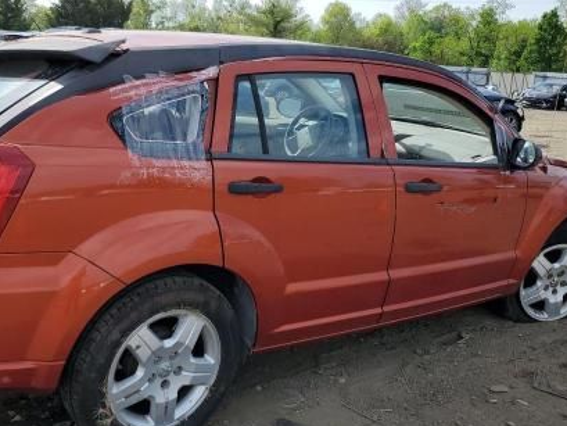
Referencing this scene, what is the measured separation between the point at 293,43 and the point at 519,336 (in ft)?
8.00

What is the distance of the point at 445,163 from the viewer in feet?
12.6

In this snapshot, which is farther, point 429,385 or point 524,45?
point 524,45

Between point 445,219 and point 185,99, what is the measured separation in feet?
5.40

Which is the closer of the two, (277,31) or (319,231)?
(319,231)

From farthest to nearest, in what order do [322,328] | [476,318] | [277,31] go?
1. [277,31]
2. [476,318]
3. [322,328]

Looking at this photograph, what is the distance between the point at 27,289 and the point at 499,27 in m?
83.3

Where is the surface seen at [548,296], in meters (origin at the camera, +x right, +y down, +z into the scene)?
(1.75, 0.55, 4.78)

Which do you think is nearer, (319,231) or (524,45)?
(319,231)

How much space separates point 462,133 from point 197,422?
2.27m

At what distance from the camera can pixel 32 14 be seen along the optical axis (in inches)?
2577

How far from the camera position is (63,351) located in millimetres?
2588

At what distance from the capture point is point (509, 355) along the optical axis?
424cm

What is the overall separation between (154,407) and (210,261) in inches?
26.2

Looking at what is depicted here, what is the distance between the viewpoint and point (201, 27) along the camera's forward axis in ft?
244

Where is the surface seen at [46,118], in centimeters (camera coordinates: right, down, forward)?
(-87, -35, 253)

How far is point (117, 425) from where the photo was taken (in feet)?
9.25

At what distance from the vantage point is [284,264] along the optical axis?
3.18 m

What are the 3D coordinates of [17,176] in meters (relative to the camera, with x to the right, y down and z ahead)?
(-0.93, -0.13, 2.42)

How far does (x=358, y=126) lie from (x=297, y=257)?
0.74 meters

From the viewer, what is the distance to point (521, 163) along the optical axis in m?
4.20

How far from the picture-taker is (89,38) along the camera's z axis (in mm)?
3101

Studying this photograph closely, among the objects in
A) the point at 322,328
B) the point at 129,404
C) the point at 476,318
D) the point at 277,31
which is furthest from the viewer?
the point at 277,31
